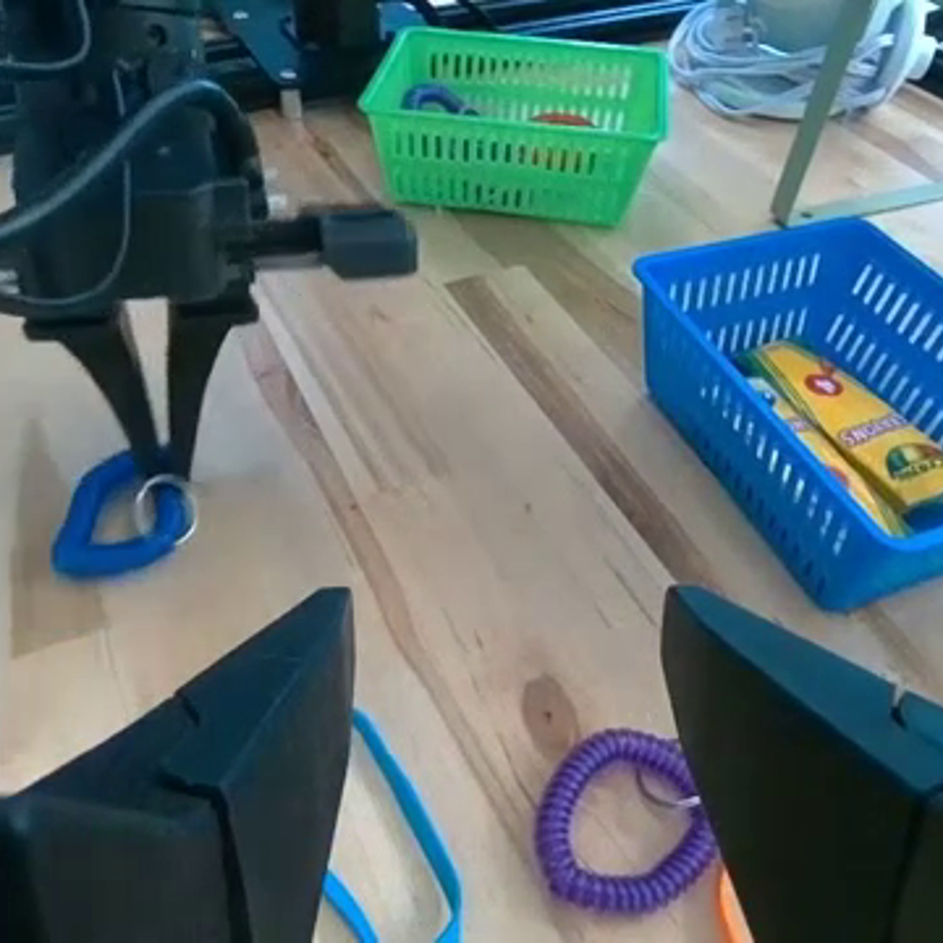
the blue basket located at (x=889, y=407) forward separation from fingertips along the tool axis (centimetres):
22.4
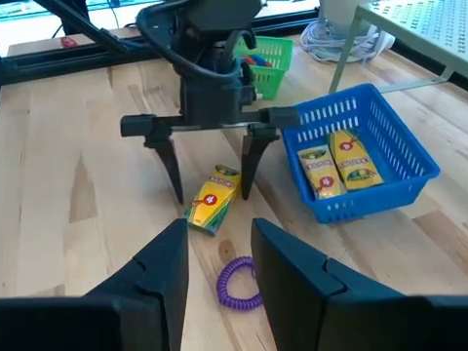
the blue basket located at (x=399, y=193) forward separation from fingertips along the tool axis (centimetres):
16.9
